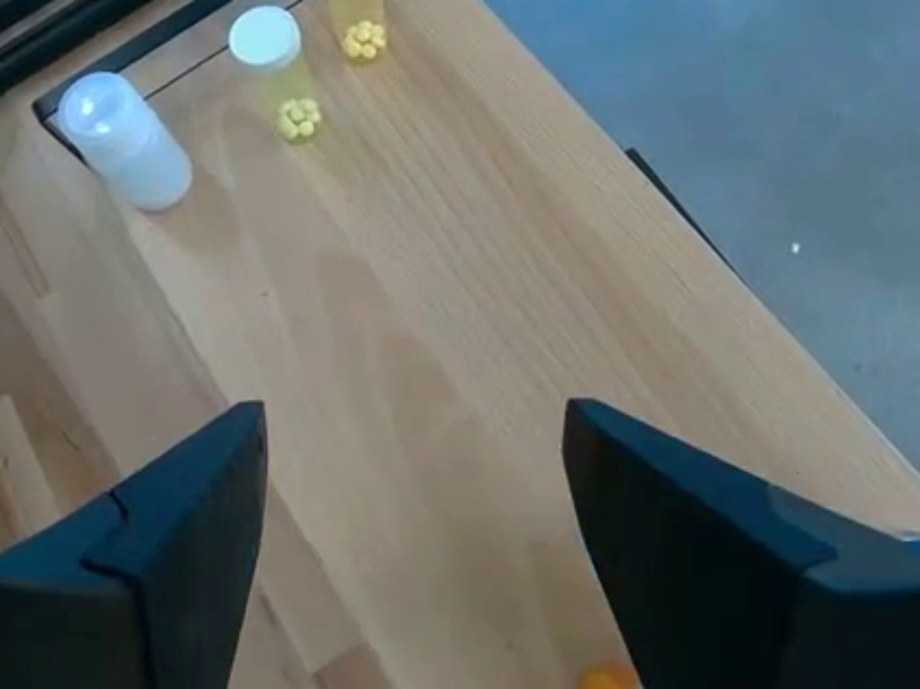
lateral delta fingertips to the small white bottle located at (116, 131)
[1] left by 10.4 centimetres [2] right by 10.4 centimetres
1
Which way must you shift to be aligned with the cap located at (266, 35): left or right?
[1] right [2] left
2
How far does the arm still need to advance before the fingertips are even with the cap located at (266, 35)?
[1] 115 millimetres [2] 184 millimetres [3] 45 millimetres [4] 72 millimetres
2
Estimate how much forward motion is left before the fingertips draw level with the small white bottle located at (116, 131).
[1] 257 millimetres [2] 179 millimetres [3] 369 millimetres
2
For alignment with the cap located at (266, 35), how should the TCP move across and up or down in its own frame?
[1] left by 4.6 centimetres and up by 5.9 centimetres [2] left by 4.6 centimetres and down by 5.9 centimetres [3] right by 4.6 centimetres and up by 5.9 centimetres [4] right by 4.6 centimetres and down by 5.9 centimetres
1
